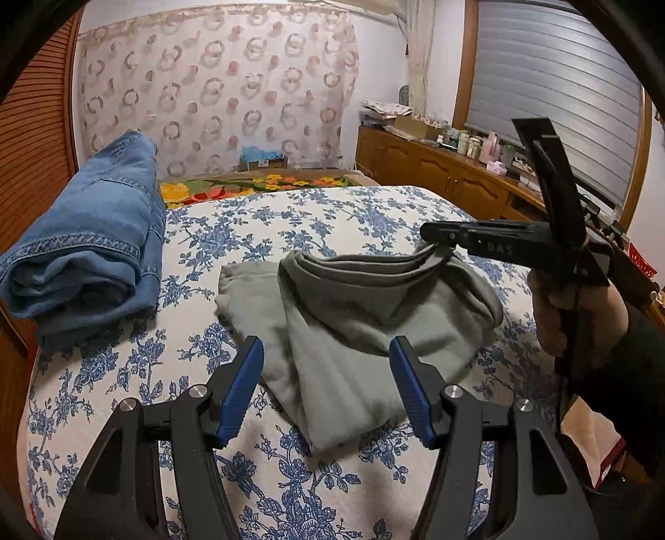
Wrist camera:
Q: The point at <342, 184> and the point at <261, 226>: which of them is farther from the lens?
A: The point at <342, 184>, I'd say.
Q: What distance is the point at <375, 74> from the camera at?
A: 1658 millimetres or so.
Q: Please report the distance between the lens and the point at <217, 417>.
A: Approximately 67 millimetres.
